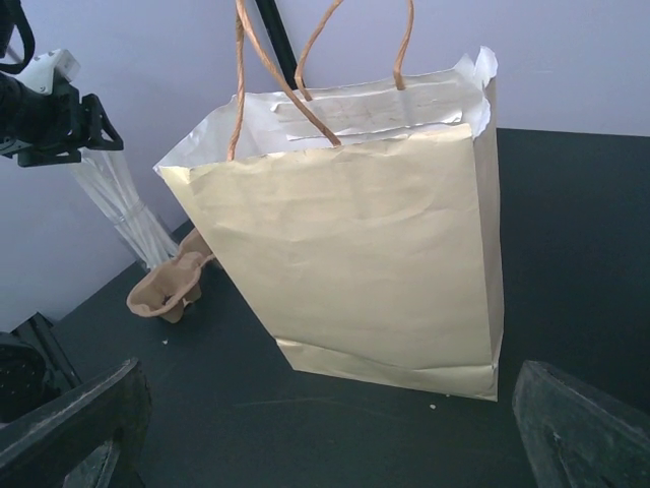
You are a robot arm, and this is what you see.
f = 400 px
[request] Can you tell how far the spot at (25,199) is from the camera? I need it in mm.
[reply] 659
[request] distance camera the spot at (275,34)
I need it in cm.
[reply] 89.6
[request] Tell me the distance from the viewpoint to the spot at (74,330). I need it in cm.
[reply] 64.3
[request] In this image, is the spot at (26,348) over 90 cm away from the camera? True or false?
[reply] False.
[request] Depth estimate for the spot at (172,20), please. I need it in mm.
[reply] 751
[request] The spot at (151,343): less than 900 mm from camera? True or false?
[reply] True.
